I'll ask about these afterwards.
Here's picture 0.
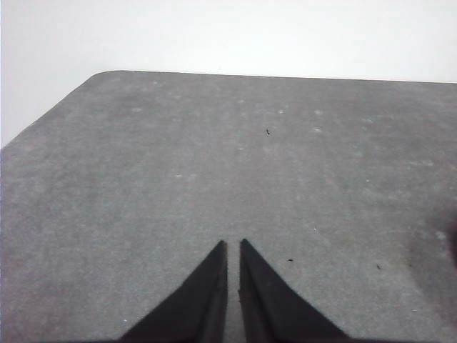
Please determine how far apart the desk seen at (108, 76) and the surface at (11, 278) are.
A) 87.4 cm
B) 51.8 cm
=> B
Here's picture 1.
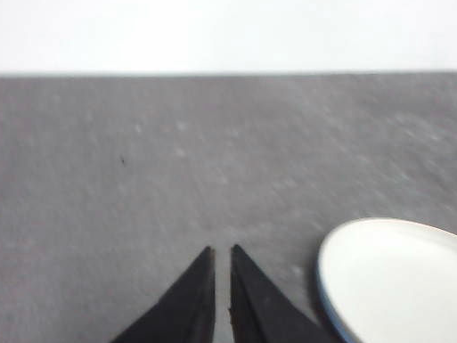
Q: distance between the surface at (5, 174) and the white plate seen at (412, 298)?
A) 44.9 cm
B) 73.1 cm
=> A
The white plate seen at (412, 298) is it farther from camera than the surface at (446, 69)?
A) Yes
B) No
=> B
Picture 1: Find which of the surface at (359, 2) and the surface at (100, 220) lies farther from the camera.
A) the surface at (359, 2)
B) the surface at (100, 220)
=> A
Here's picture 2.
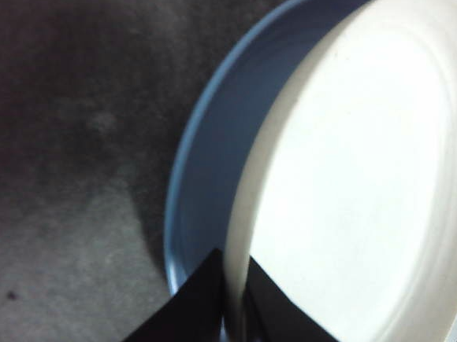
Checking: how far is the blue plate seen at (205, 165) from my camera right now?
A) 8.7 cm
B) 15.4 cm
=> B
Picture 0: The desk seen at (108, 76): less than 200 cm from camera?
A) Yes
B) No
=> A
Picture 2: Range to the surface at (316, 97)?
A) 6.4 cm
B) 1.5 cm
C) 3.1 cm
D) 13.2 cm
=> D
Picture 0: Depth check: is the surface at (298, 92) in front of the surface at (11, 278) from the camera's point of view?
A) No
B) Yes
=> A
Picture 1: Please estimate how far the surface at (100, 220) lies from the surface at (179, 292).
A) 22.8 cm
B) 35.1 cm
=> B
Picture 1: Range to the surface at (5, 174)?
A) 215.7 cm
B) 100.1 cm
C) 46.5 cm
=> C
